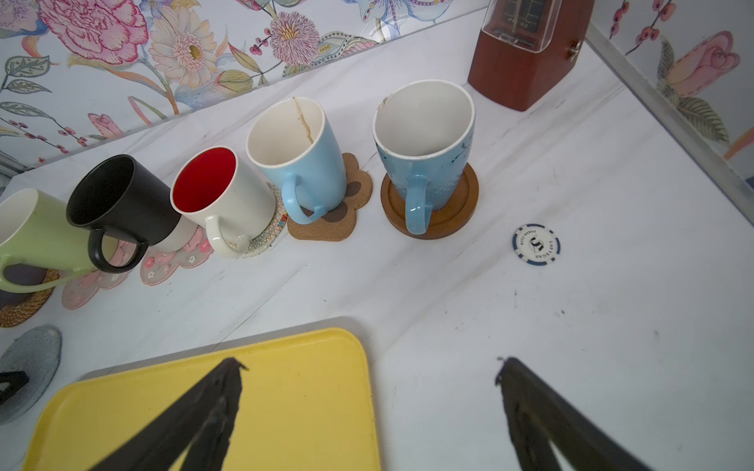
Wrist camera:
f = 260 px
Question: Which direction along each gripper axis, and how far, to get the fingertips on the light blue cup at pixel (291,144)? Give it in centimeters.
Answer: You'd move 8.2 centimeters to the left, 2.6 centimeters up and 24.7 centimeters forward.

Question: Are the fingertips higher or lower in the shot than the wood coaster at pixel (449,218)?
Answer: The fingertips are lower in the shot.

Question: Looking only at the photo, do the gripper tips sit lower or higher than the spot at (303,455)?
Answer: The gripper tips are higher in the photo.

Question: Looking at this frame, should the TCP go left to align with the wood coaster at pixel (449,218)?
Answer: no

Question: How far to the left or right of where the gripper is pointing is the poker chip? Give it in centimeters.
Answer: My estimate is 16.7 centimeters to the right.

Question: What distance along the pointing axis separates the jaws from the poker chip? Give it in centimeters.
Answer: Approx. 15.9 centimeters.

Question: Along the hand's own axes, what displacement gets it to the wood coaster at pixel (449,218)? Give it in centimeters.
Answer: Using the gripper's own axes, the move from the fingertips to the wood coaster at pixel (449,218) is 9.0 centimeters to the right, 3.5 centimeters down and 19.0 centimeters forward.

